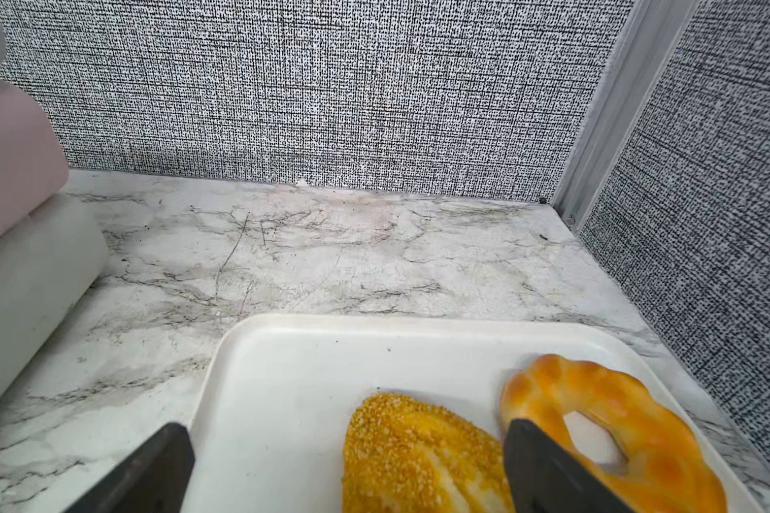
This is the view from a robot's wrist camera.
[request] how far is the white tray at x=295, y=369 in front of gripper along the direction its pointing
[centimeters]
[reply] 11.3 centimeters.
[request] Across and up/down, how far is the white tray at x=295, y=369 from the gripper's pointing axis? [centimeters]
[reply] 3.8 centimeters left, then 8.4 centimeters down.
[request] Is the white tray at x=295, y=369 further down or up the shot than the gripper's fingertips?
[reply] Up.
